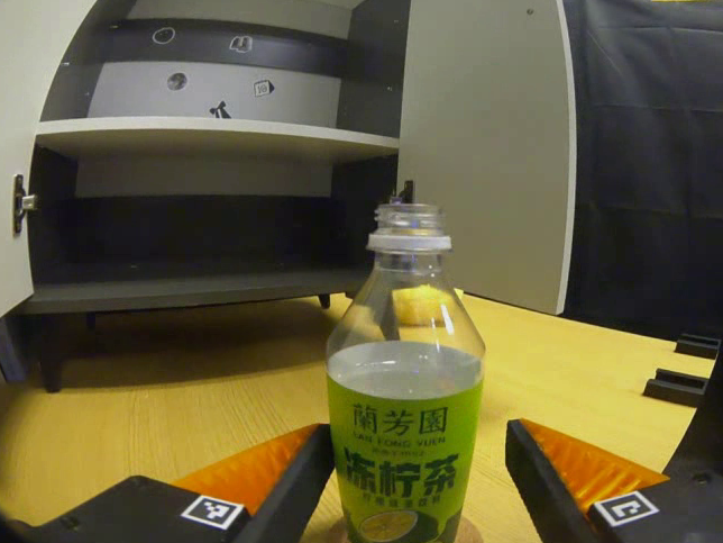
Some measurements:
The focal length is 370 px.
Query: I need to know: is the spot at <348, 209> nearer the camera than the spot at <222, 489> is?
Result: No
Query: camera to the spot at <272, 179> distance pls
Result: 621 millimetres
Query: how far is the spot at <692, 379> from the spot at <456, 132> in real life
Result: 464 millimetres
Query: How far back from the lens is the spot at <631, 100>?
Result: 744 millimetres
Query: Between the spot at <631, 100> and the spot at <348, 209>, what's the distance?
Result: 965 millimetres
